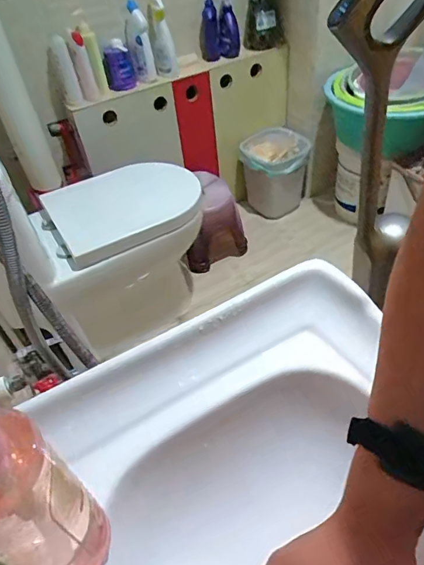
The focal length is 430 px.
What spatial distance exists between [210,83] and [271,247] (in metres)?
0.684

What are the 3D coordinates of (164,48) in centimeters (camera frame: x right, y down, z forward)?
(-15.8, -76.9, 145.1)

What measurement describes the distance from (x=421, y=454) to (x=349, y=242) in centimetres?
177.6

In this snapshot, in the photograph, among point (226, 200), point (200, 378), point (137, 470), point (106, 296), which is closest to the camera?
point (137, 470)

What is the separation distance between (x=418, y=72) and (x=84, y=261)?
1197 millimetres

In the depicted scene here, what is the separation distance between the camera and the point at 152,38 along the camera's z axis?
137.1 cm

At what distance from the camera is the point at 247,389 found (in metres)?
0.456

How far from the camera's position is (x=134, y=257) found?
1284 mm

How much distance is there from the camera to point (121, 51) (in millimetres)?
1363

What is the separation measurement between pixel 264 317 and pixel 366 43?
1.242 feet

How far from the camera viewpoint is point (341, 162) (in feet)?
5.581

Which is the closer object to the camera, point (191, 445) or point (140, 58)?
point (191, 445)

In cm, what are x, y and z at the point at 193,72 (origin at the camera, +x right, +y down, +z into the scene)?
(-6.5, -73.6, 154.4)

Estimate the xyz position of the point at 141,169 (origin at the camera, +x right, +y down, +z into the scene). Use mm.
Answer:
(-222, -357, 1385)

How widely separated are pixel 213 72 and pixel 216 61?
4.6cm

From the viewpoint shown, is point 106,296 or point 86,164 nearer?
point 106,296

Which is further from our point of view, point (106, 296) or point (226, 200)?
point (226, 200)

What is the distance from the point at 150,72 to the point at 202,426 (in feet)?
4.310

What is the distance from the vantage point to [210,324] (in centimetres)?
46.7

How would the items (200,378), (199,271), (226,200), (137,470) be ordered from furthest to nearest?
(199,271)
(226,200)
(200,378)
(137,470)

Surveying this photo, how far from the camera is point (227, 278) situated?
1.763m

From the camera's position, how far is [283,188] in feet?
6.544

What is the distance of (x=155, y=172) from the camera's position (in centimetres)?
141.6
